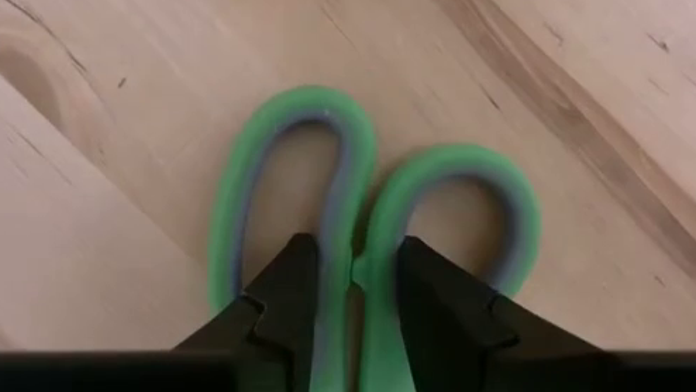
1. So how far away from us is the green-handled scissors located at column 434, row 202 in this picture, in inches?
4.0
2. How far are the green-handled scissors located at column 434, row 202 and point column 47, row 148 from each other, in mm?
85
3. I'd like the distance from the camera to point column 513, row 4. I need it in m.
0.104
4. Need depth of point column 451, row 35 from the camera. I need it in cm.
10.3
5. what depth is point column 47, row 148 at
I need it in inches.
3.6
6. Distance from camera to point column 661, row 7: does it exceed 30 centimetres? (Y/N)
N.
